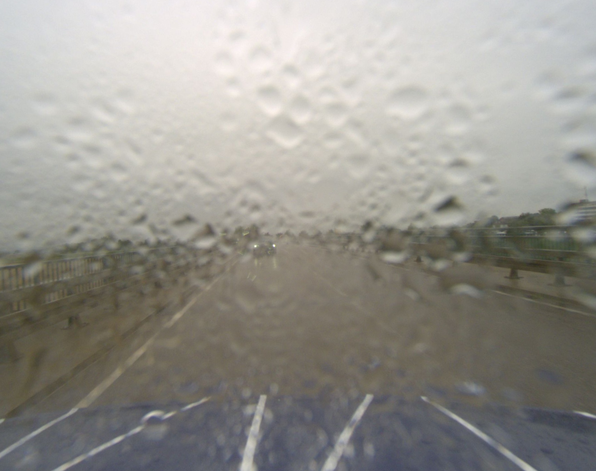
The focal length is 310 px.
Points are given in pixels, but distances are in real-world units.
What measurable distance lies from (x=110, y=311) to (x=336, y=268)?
10076 mm

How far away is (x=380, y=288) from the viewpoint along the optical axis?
30.3 ft

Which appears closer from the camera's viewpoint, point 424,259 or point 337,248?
point 424,259

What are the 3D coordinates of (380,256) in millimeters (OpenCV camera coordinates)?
(4710, 1213, 19087)

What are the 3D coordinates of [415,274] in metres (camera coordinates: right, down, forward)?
(4.11, 1.41, 11.77)

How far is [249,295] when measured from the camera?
8674 mm

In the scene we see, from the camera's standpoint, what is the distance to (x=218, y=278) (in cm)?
1174

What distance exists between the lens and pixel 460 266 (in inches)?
509

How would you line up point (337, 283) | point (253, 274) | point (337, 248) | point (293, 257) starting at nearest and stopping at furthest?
1. point (337, 283)
2. point (253, 274)
3. point (293, 257)
4. point (337, 248)

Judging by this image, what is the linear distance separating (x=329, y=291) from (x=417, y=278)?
3606mm

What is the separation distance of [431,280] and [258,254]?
16.2m

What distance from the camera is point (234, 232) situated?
76.1 meters

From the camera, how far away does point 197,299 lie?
321 inches

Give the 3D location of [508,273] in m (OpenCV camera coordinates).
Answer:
(5.55, 1.00, 9.09)

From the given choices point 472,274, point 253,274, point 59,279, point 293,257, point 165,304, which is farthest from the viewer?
point 293,257

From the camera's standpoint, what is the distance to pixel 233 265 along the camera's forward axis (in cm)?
1682

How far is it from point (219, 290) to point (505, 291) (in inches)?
297

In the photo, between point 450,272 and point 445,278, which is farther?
point 450,272

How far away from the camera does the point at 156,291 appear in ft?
28.1

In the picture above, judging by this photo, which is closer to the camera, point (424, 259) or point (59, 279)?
point (59, 279)

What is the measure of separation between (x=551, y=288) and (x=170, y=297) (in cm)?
939

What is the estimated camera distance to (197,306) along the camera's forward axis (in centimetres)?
731

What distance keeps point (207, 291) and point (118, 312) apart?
3.17m
